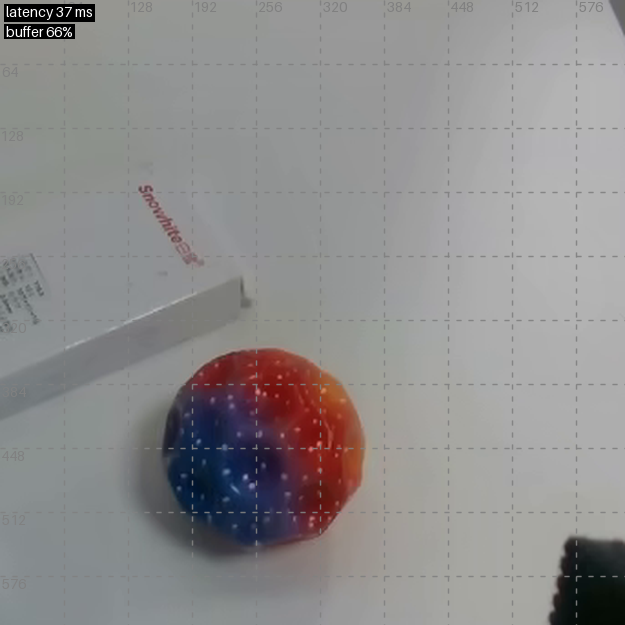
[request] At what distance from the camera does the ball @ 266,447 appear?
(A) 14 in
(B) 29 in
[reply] (A) 14 in
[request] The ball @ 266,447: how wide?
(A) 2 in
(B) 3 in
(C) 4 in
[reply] (B) 3 in
